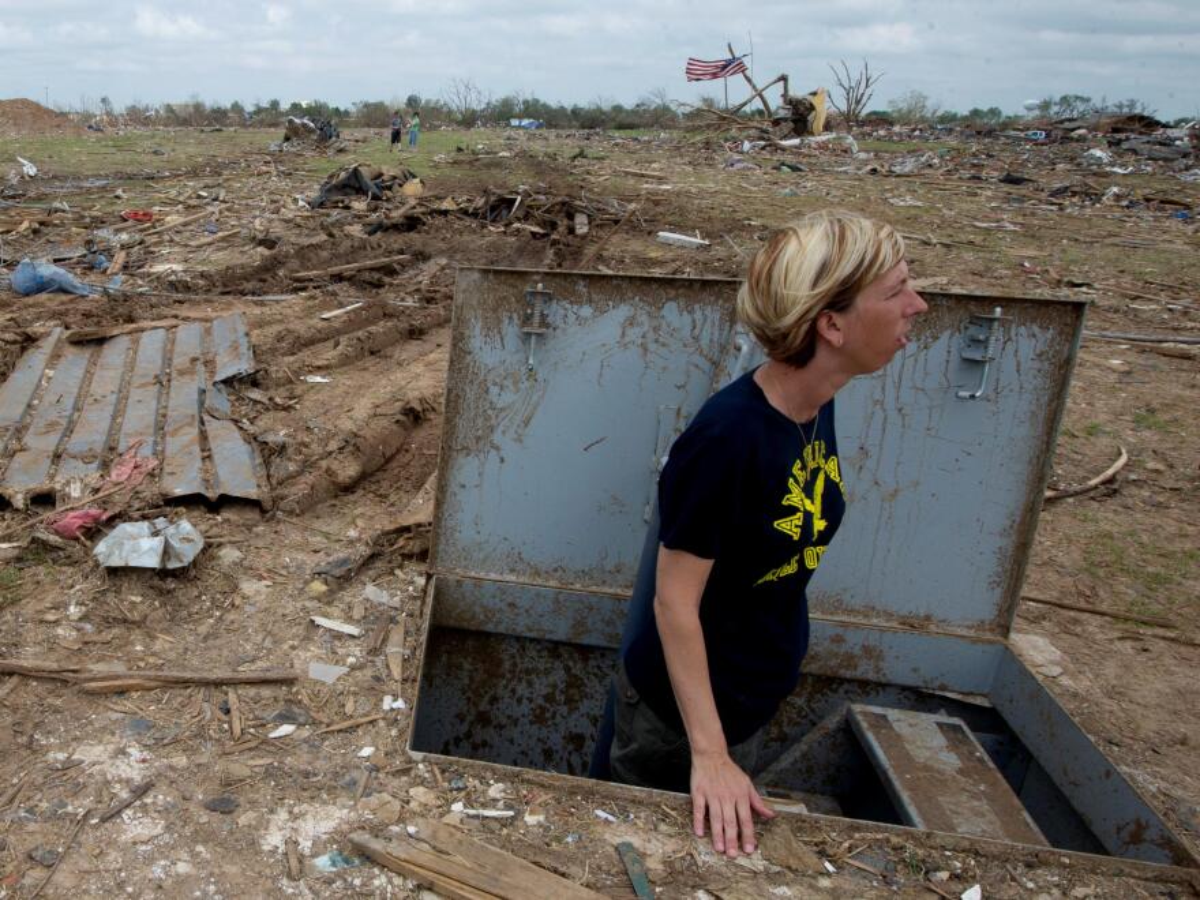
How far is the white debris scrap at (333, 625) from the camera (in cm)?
322.5
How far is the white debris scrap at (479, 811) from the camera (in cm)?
223.4
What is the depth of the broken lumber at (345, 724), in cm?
263.9
